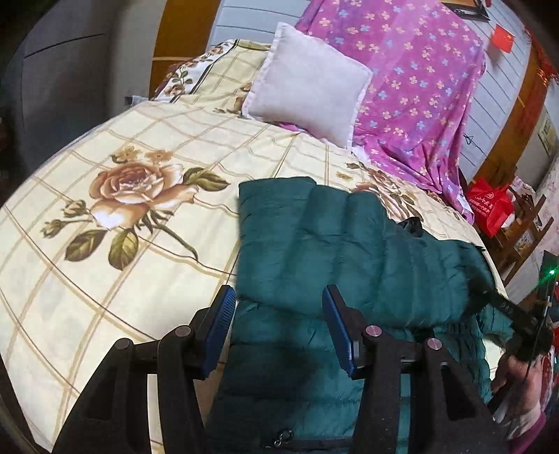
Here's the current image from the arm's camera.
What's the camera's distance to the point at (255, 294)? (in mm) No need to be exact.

188

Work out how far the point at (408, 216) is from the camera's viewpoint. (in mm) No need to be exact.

468

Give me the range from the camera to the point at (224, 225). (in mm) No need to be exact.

270

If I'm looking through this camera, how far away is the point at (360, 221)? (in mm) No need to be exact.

241

